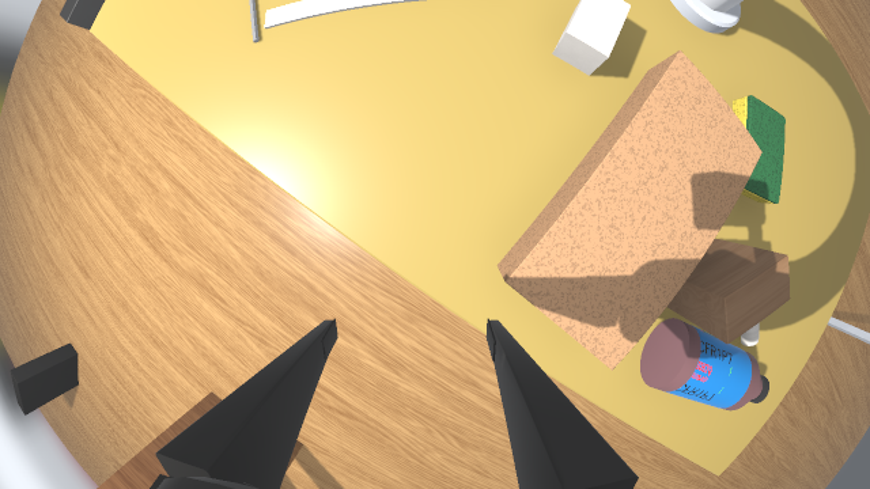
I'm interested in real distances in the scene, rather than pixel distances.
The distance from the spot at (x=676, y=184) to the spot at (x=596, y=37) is 11.2 centimeters.
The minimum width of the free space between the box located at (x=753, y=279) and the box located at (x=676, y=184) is 0.5 centimeters.
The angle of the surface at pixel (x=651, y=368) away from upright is 0 deg.
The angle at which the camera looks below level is 81 deg.
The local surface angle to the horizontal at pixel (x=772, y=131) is 0 deg.
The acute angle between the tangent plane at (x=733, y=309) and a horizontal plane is 2 deg.
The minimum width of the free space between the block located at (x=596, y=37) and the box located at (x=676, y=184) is 3.6 centimeters.
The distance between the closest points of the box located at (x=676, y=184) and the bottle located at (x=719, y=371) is 3.8 centimeters.
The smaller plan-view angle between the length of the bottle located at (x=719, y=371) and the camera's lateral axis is 22 deg.
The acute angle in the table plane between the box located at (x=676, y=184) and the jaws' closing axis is 51 deg.
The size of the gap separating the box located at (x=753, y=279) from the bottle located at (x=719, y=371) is 0.4 centimeters.
